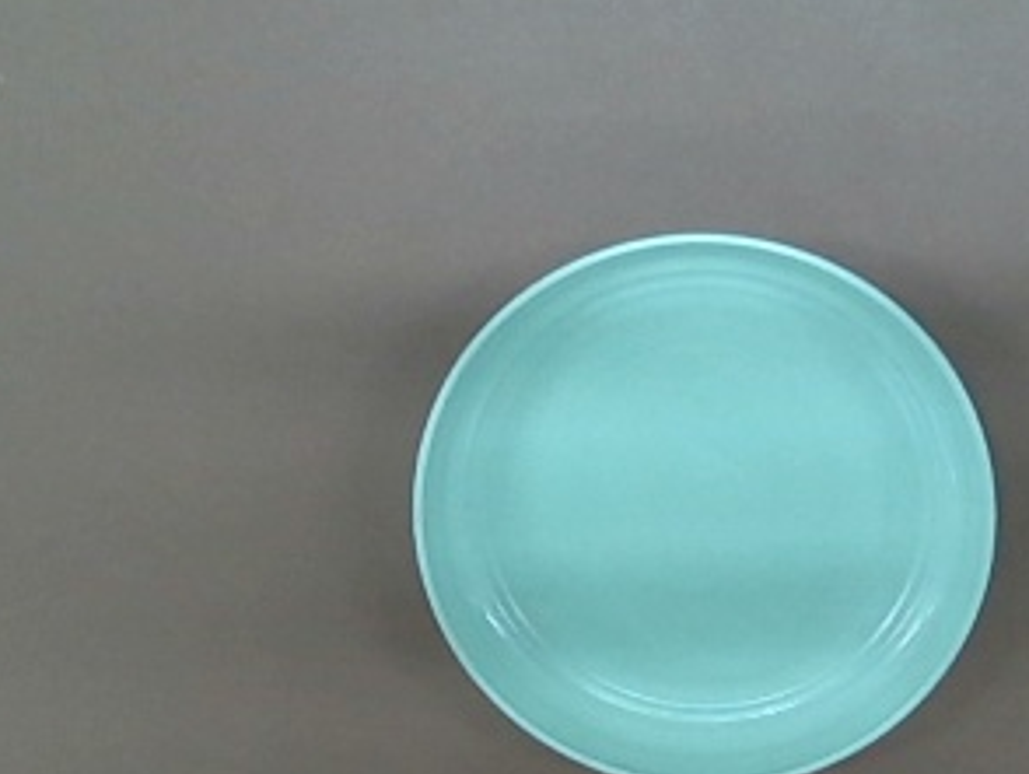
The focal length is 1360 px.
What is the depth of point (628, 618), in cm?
49.1
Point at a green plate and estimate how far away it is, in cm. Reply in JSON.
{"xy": [708, 502], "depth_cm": 47.9}
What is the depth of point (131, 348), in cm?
48.2
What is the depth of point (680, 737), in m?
0.492
